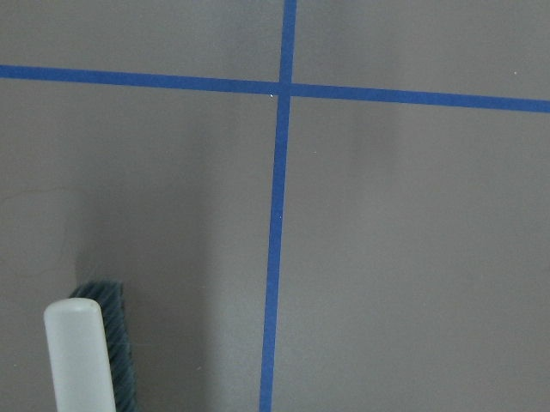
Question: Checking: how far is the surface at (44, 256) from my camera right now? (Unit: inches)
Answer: Roughly 12.5 inches from the viewpoint.

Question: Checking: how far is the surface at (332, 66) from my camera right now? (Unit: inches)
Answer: Roughly 12.5 inches from the viewpoint.

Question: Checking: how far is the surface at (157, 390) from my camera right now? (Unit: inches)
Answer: Roughly 12.8 inches from the viewpoint.

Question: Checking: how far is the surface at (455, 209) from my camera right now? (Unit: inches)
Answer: Roughly 12.8 inches from the viewpoint.

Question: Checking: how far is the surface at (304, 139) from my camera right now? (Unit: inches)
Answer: Roughly 12.5 inches from the viewpoint.

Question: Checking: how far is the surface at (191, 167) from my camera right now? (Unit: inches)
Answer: Roughly 12.5 inches from the viewpoint.

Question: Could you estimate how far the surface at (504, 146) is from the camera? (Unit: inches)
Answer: About 12.7 inches.

